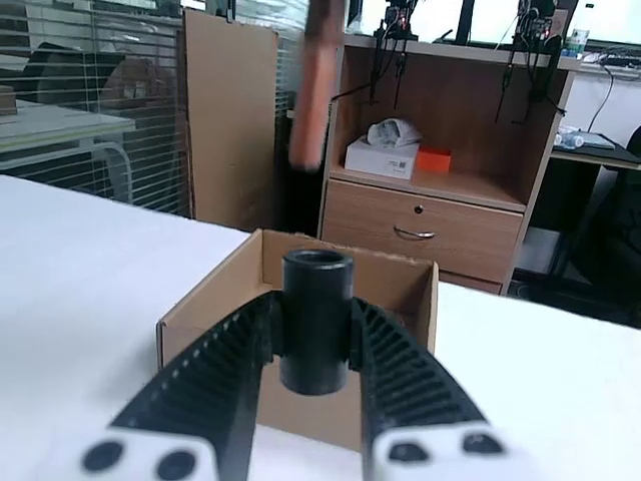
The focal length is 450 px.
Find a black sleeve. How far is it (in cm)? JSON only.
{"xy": [315, 324], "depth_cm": 11.9}
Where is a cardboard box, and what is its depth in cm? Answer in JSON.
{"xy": [206, 307], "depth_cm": 28.1}
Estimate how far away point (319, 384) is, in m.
0.122
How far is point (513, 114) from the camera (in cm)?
103.8
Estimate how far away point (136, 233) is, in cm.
44.4
